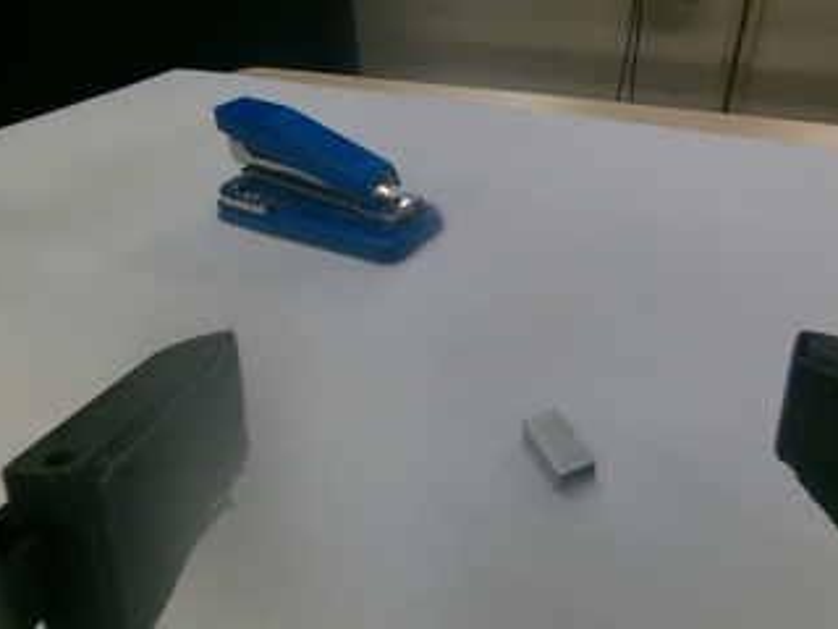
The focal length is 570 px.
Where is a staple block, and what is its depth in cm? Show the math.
Location: (561, 449)
Edges: (537, 414), (579, 481)
Size in the image = sqrt((579 - 537)^2 + (481 - 414)^2) = 79 px
Physical size: about 2.4 cm
Depth = focal length * physical size / size in the image = 570 * 2.4 / 79 = 17.3 cm
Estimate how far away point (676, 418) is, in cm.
18.9
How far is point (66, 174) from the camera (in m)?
0.409
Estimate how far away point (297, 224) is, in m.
0.298
